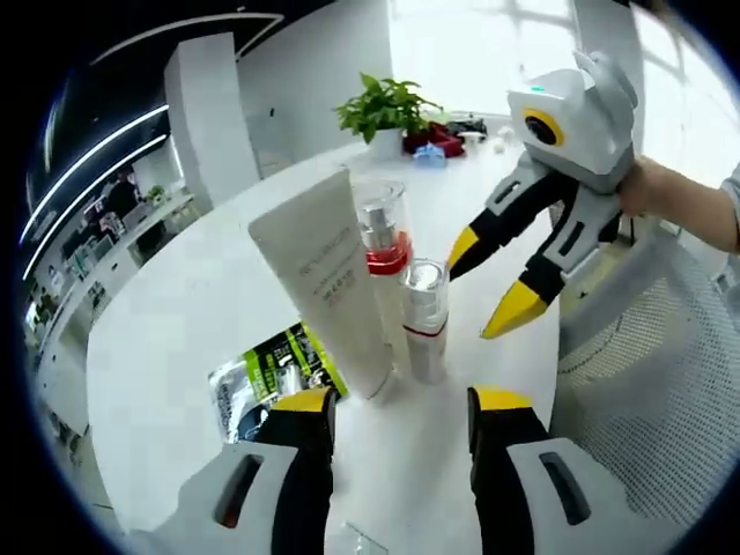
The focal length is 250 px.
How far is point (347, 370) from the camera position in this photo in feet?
0.495

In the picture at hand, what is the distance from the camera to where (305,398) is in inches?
3.66

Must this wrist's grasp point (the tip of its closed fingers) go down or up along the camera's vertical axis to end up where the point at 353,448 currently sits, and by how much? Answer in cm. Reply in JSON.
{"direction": "down", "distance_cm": 9.0}

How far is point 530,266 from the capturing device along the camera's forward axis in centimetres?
13.8

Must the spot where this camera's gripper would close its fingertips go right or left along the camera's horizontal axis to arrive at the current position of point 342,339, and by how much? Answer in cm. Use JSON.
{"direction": "left", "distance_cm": 2.5}

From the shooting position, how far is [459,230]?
41.4 centimetres

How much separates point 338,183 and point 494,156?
0.980 meters

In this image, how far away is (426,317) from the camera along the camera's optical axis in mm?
154

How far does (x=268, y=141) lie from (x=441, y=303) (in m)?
3.250

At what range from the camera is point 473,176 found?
0.646 m

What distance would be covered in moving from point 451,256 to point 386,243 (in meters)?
0.066

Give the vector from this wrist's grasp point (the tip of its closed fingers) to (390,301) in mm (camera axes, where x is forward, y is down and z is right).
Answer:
(41, -40, 0)

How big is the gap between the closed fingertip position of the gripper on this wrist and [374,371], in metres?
0.043

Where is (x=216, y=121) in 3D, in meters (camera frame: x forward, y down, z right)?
(1.547, -1.629, -1.769)

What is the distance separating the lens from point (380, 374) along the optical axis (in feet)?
0.576

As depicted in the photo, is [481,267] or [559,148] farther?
[481,267]

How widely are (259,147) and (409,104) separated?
104.98 inches

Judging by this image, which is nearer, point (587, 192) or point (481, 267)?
point (587, 192)

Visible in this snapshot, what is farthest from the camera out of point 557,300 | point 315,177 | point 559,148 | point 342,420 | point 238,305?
point 315,177

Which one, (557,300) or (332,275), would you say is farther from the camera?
(557,300)

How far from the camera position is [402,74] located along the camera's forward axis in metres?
1.592

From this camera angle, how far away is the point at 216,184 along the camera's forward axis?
6.161ft

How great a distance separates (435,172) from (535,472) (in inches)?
29.76

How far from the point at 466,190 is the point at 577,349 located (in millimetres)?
462

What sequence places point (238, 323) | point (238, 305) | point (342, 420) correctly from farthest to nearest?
point (238, 305) > point (238, 323) > point (342, 420)

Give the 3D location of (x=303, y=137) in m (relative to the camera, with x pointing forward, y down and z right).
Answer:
(2.287, -1.683, -1.027)

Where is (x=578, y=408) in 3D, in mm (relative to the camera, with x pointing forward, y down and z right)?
(170, 124, 185)
